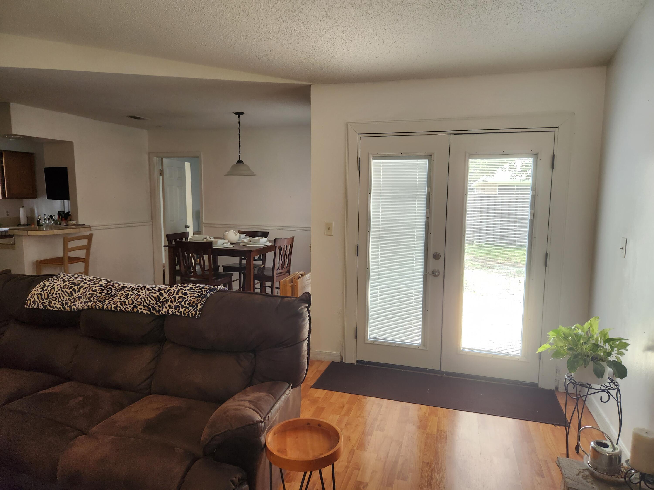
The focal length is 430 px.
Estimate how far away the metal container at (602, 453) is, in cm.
193.7
